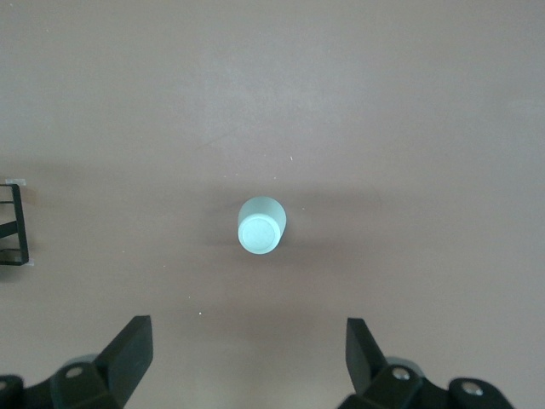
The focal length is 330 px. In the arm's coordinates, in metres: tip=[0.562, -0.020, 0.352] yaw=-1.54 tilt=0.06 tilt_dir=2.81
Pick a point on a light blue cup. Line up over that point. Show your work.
Light blue cup: at (261, 216)
Spot straight below the gripper: (268, 215)
Error right in the image ~ -0.009 m
Error up in the image ~ -0.002 m
Image right, in the arm's axes = (cos(yaw), sin(yaw)) = (cos(-1.54), sin(-1.54)) = (0.031, -1.000)
Image up, in the arm's axes = (-sin(yaw), cos(yaw)) = (1.000, 0.031)
Move = error right * image right + error up * image up = -0.009 * (0.031, -1.000) + (-0.002) * (1.000, 0.031) = (-0.002, 0.009) m
Target = tip + move = (0.562, -0.020) + (-0.002, 0.009) = (0.560, -0.011) m
Distance to move = sqrt((-0.002)**2 + 0.009**2) = 0.009 m
Lined up already (within 0.02 m)? 0.009 < 0.02, so yes
